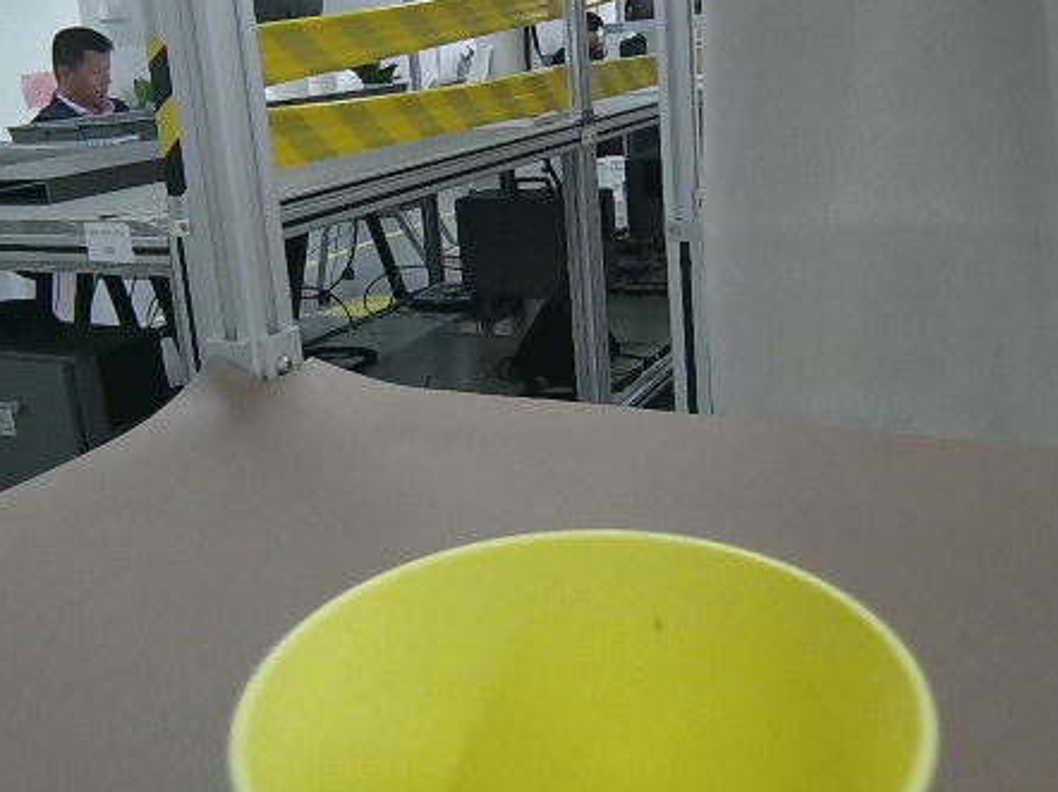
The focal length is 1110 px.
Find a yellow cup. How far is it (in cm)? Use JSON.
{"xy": [554, 692], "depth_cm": 15.4}
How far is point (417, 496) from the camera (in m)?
0.426
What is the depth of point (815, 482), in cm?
41.0
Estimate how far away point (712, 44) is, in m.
0.969
